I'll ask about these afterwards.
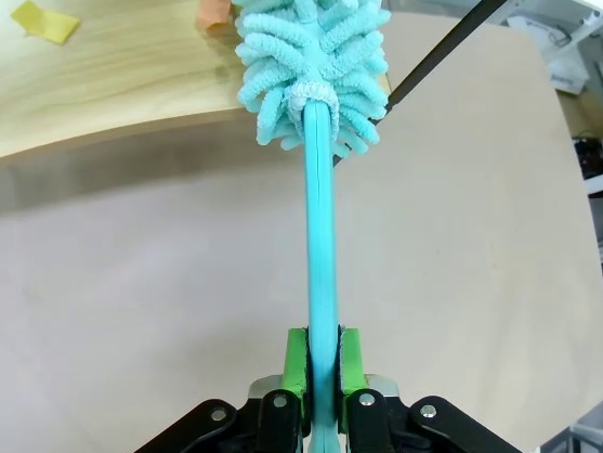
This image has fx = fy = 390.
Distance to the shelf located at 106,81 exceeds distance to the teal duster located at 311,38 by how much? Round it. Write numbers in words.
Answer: Five centimetres
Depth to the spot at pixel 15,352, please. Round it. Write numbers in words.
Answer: Twenty-nine centimetres
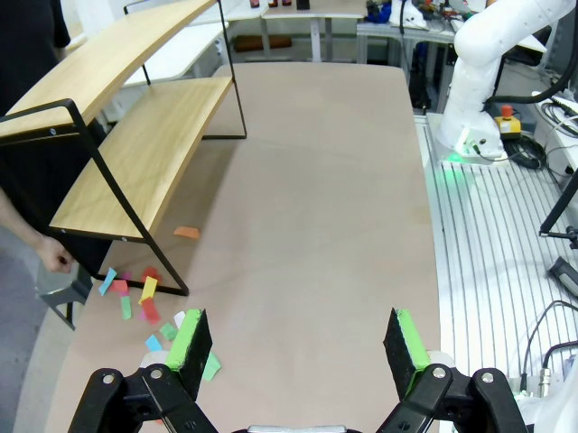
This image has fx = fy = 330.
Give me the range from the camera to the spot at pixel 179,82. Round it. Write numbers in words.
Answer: Sixty-three centimetres
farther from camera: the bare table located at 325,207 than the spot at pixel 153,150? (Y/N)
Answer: Y
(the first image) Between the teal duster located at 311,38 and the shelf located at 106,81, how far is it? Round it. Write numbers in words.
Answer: Twelve centimetres
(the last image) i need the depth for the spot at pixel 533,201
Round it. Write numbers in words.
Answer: Seventy-four centimetres
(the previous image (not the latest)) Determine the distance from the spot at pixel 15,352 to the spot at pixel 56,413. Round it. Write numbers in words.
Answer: Seven centimetres
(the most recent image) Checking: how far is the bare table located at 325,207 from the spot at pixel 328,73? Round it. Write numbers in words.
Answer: Fifty-three centimetres
